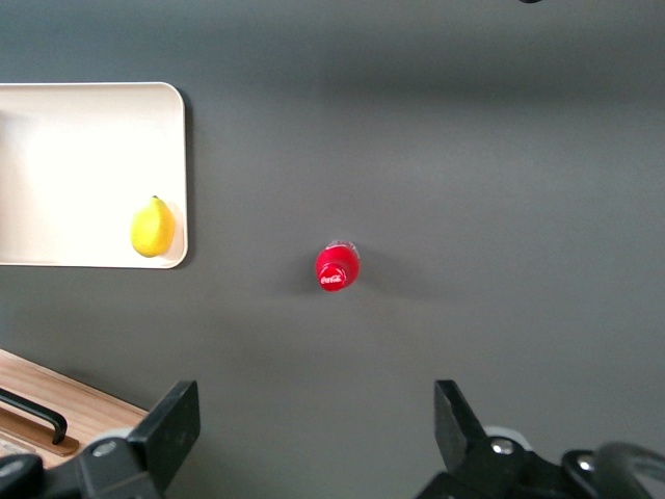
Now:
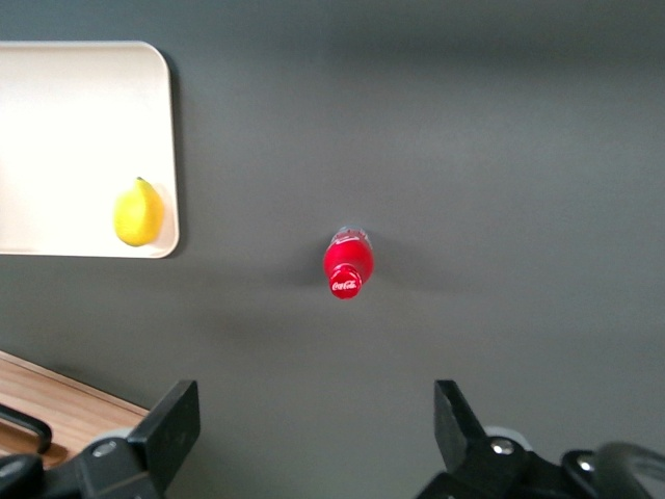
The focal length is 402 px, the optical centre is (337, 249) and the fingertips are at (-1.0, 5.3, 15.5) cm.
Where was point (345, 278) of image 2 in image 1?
[332, 273]
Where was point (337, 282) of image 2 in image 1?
[325, 276]
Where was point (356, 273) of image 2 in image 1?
[342, 270]
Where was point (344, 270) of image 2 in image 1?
[331, 267]
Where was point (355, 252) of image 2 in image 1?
[343, 254]
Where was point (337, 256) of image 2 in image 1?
[326, 257]
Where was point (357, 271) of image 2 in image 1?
[343, 268]
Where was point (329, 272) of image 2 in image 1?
[319, 271]
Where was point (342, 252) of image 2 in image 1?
[330, 254]
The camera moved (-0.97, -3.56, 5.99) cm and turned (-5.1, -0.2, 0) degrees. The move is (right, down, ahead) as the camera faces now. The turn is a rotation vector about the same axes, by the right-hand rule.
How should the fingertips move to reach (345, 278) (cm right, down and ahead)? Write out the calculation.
Match in image 1: (332, 273)
Lens distortion: small
Without the rotation = (332, 273) rotated by (5.1, 0.2, 0) degrees = (333, 237)
Parallax in y = 237 - 278 = -41 px
Pixels from centre = 237 - 249 = -12 px
Depth = (focal length * move down - pixels from centre * move ahead) / parallax = (402 * (-3.56) - (-12) * 5.99) / (-41) = (-1431.12 - (-71.88)) / (-41) = -1359.24 / (-41) = 33.2 cm
Right of the camera = (x - centre x) * depth / focal length = (345 - 337) * 33.2 / 402 = 0.7 cm
Down from the camera = (y - centre y) * depth / focal length = (278 - 249) * 33.2 / 402 = 2.4 cm
From the fingertips = (right, down, depth) - fingertips = (0.7, 2.4, 33.2) - (-1.0, 5.3, 15.5) = (1.7, -2.9, 17.7) cm
If I closed now, would that point be between the fingertips? no
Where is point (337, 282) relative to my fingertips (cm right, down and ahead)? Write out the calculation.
Match in image 1: (325, 276)
Lens distortion: small
Without the rotation = (325, 276) rotated by (5.1, 0.2, 0) degrees = (326, 240)
Parallax in y = 240 - 282 = -42 px
Pixels from centre = 240 - 249 = -9 px
Depth = (focal length * move down - pixels from centre * move ahead) / parallax = (402 * (-3.56) - (-9) * 5.99) / (-42) = (-1431.12 - (-53.91)) / (-42) = -1377.21 / (-42) = 32.8 cm
Right of the camera = (x - centre x) * depth / focal length = (337 - 337) * 32.8 / 402 = 0.0 cm
Down from the camera = (y - centre y) * depth / focal length = (282 - 249) * 32.8 / 402 = 2.7 cm
From the fingertips = (right, down, depth) - fingertips = (0.0, 2.7, 32.8) - (-1.0, 5.3, 15.5) = (1.0, -2.6, 17.3) cm
If I closed now, would that point be between the fingertips? no
